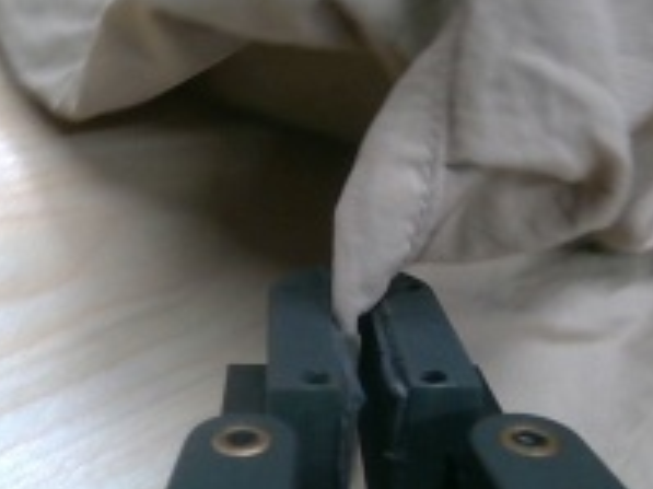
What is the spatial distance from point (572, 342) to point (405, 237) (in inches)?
3.64

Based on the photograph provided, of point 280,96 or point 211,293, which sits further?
point 280,96

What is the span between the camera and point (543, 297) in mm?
183

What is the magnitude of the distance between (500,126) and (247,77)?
0.292 ft

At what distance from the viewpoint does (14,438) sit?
0.359 feet

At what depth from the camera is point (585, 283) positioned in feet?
0.62

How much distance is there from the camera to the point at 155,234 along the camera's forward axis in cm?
14.8

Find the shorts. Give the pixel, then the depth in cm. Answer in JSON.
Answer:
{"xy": [566, 100], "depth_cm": 9.9}

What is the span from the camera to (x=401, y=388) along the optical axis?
0.261 ft

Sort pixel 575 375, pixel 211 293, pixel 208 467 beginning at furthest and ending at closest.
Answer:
pixel 575 375 > pixel 211 293 > pixel 208 467

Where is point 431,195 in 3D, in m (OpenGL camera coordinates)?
(0.014, 0.007, -0.100)

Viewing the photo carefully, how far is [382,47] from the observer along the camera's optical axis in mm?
108

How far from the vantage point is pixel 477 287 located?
0.18 metres

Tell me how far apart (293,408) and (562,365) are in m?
0.11

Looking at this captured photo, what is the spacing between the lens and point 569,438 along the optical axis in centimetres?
7.2

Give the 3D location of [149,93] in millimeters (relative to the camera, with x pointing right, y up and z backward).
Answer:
(-37, 32, -149)

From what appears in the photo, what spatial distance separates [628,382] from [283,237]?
89 millimetres

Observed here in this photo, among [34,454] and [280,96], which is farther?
[280,96]
